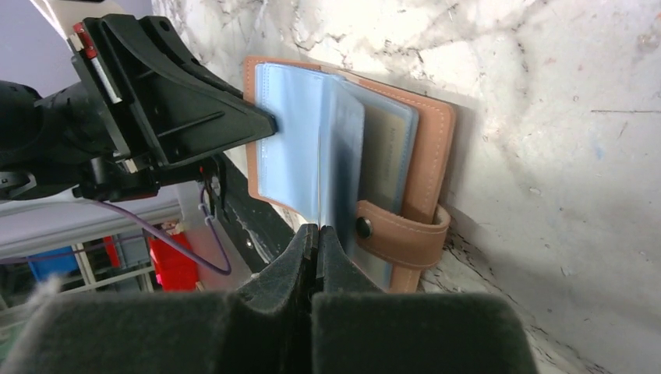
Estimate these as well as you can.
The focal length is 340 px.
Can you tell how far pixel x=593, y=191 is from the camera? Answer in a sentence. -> The depth of pixel x=593, y=191 is 10.0 centimeters.
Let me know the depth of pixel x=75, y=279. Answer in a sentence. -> The distance from the camera to pixel x=75, y=279 is 233.8 centimeters.
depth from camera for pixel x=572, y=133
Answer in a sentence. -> The range from the camera to pixel x=572, y=133 is 10.1 centimeters.
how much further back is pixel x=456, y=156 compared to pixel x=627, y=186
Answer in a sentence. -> The difference in camera distance, pixel x=456, y=156 minus pixel x=627, y=186, is 4.4 centimeters.
